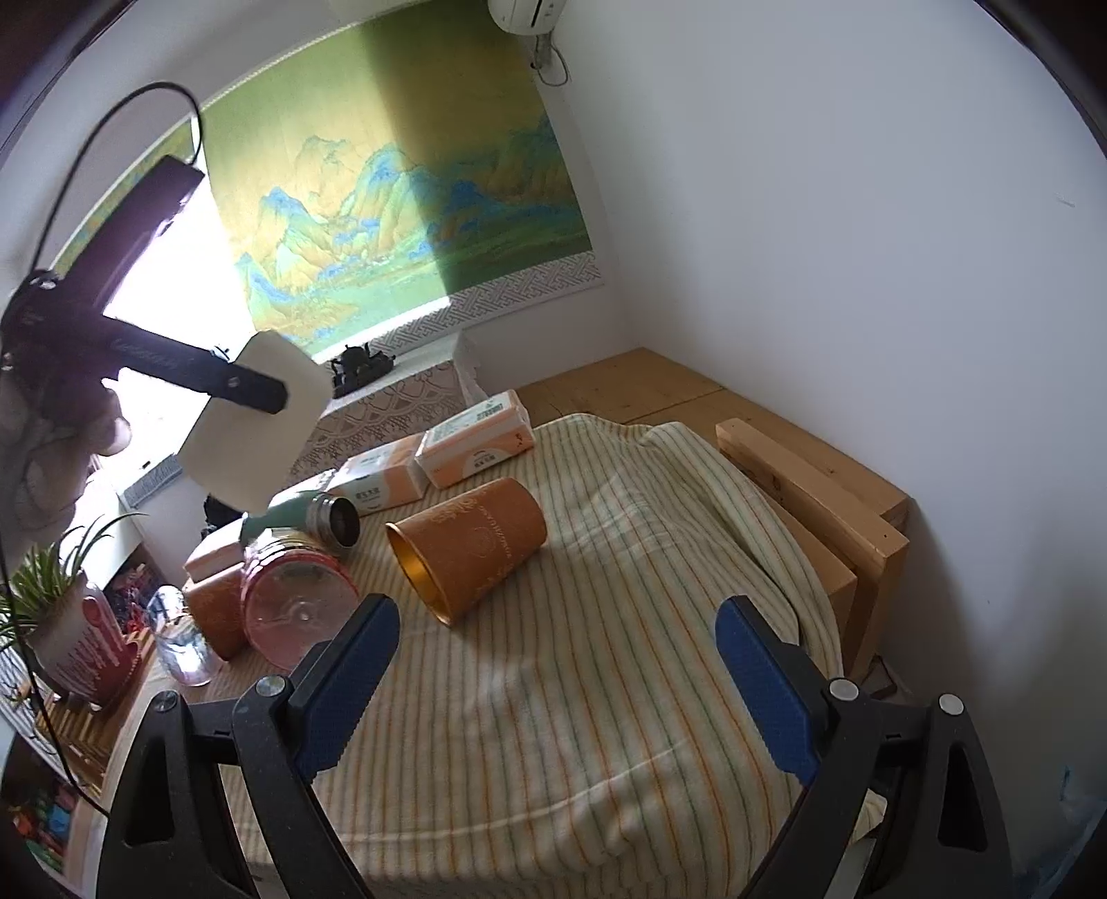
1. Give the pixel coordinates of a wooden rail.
(810, 485)
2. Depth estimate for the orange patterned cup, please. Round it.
24 centimetres.
